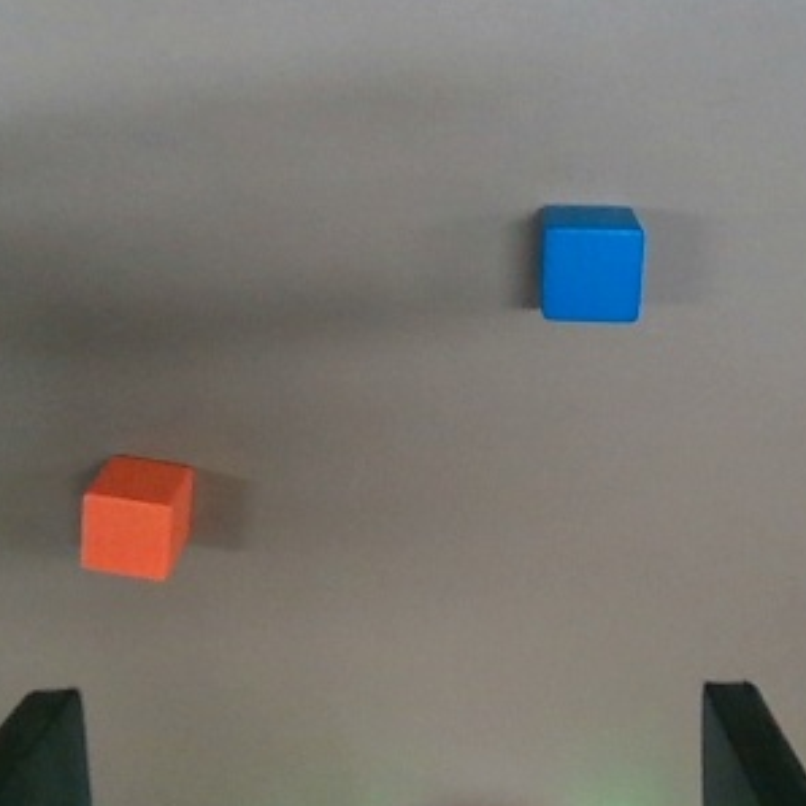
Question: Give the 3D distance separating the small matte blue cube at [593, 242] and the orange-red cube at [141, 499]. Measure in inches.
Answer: 11.4

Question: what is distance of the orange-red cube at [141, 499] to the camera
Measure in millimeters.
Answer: 587

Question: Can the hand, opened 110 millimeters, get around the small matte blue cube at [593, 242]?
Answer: Yes.

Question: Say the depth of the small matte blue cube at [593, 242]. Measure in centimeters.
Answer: 52.0

